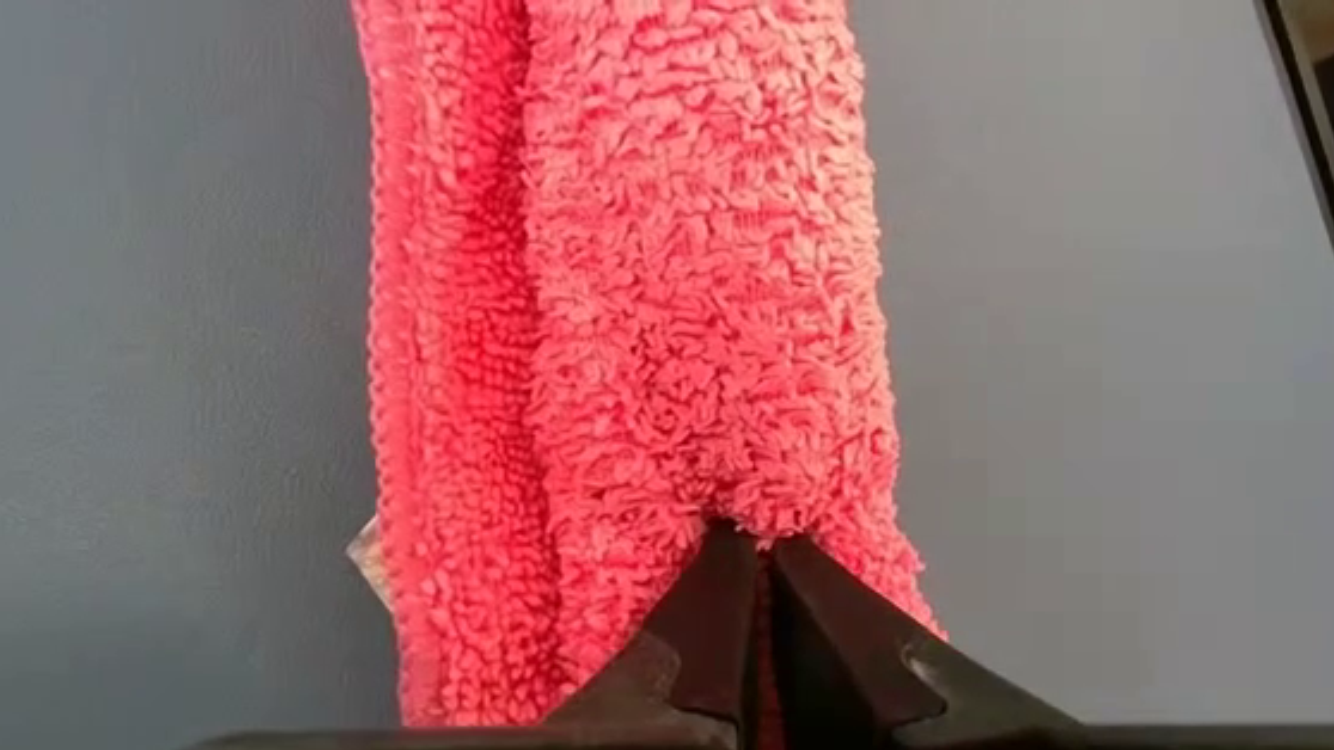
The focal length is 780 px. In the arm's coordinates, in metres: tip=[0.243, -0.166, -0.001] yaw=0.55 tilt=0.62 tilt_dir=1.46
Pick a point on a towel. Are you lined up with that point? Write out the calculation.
Towel: pixel (742, 490)
Where the gripper would land if lowered straight down: (685, 567)
Error right in the image: about -0.005 m (measured in the arm's xy plane; from this camera angle, the point appears right of the landing spot)
Error up in the image: about 0.011 m
Image right, in the arm's axes = (cos(yaw), sin(yaw)) = (cos(0.55), sin(0.55)) = (0.853, 0.523)
Image up, in the arm's axes = (-sin(yaw), cos(yaw)) = (-0.523, 0.853)
Move = error right * image right + error up * image up = -0.005 * (0.853, 0.523) + 0.011 * (-0.523, 0.853) = (-0.010, 0.007) m
New position = tip + move = (0.243, -0.166) + (-0.010, 0.007) = (0.233, -0.159) m
Length of the move = sqrt((-0.010)^2 + 0.007^2) = 0.012 m
Lined up (within 0.02 m)? 0.012 < 0.02, so yes
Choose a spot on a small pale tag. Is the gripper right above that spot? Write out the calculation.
Small pale tag: pixel (364, 555)
Where the gripper would land if lowered straight down: (685, 567)
Error right in the image: about -0.051 m
Error up in the image: about 0.003 m
Image right, in the arm's axes = (cos(yaw), sin(yaw)) = (cos(0.55), sin(0.55)) = (0.853, 0.523)
Image up, in the arm's axes = (-sin(yaw), cos(yaw)) = (-0.523, 0.853)
Move = error right * image right + error up * image up = -0.051 * (0.853, 0.523) + 0.003 * (-0.523, 0.853) = (-0.045, -0.024) m
New position = tip + move = (0.243, -0.166) + (-0.045, -0.024) = (0.198, -0.190) m
Length of the move = sqrt((-0.045)^2 + (-0.024)^2) = 0.051 m
Lined up (within 0.02 m)? 0.051 >= 0.02, so no
